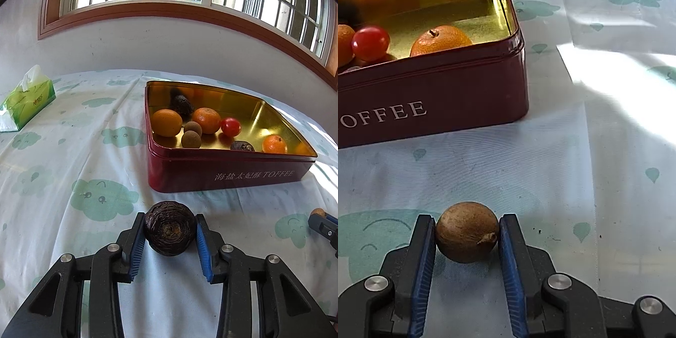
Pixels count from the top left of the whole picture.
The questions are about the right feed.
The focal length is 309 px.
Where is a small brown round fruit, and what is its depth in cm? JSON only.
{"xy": [466, 231], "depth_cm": 10.9}
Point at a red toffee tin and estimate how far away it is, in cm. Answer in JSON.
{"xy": [368, 127], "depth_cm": 16.8}
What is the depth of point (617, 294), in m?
0.100
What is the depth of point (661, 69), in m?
0.175
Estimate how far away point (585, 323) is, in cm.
5.9
